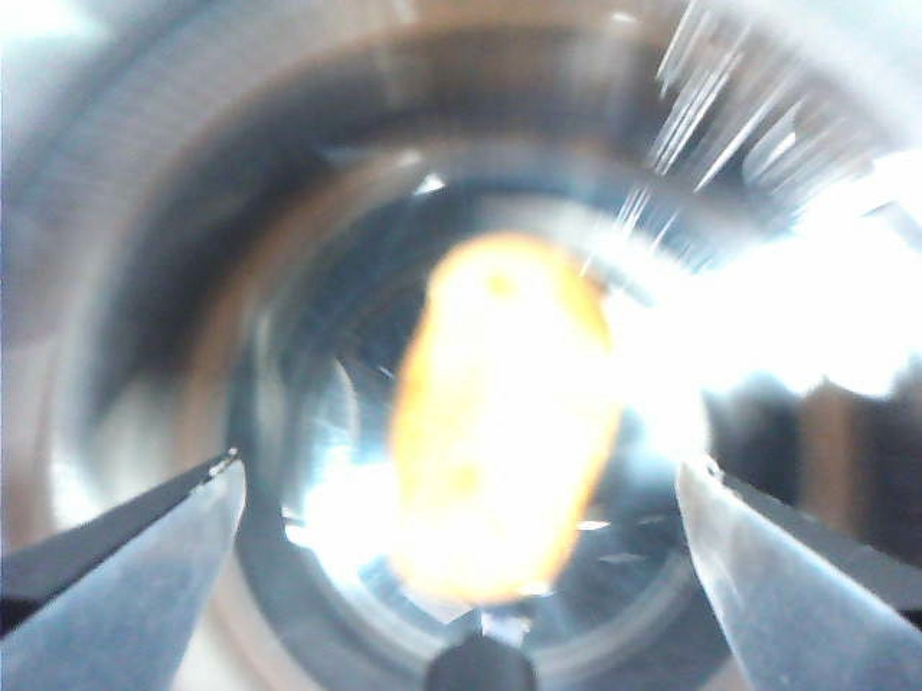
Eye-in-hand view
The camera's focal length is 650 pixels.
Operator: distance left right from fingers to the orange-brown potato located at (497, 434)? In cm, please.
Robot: right by 0.6
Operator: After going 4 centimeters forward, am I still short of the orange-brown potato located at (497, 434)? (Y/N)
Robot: N
